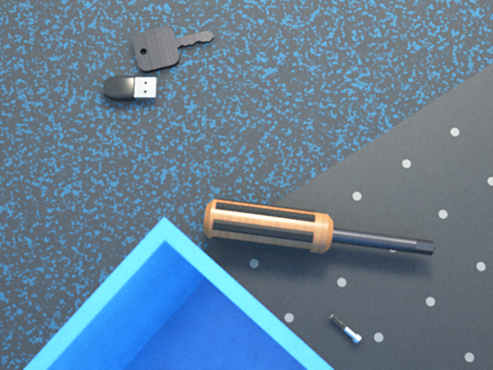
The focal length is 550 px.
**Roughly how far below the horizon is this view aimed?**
Approximately 79°

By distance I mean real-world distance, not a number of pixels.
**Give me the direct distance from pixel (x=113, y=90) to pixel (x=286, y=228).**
Approximately 0.13m

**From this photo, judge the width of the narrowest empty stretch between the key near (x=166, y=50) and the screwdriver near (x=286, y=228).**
Approximately 0.09m

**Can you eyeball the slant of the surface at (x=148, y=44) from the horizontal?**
Approximately 1°

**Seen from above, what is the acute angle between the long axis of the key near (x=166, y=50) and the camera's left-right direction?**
Approximately 15°

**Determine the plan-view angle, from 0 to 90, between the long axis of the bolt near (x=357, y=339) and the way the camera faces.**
Approximately 49°

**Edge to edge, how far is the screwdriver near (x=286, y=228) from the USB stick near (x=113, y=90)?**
Approximately 0.07m

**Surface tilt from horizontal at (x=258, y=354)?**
Approximately 0°

